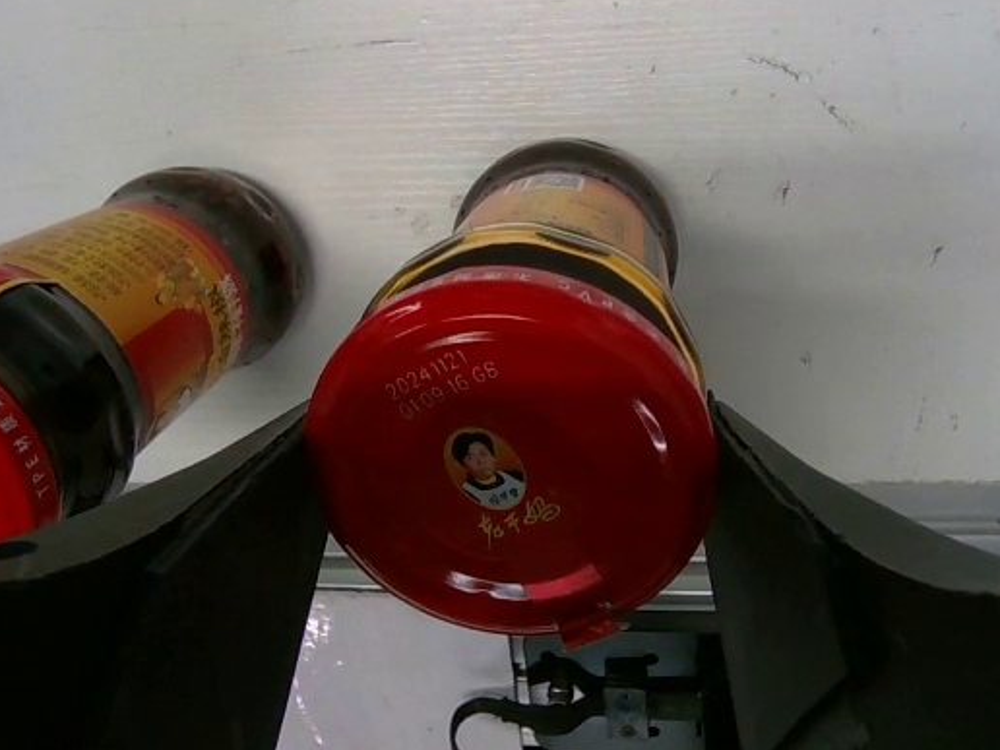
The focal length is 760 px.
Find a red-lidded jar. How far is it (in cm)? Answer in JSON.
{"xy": [82, 330], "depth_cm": 15.6}
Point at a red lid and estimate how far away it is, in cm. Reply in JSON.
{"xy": [514, 437], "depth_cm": 11.1}
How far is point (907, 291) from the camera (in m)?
0.237
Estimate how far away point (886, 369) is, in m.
0.247
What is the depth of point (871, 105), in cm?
21.6
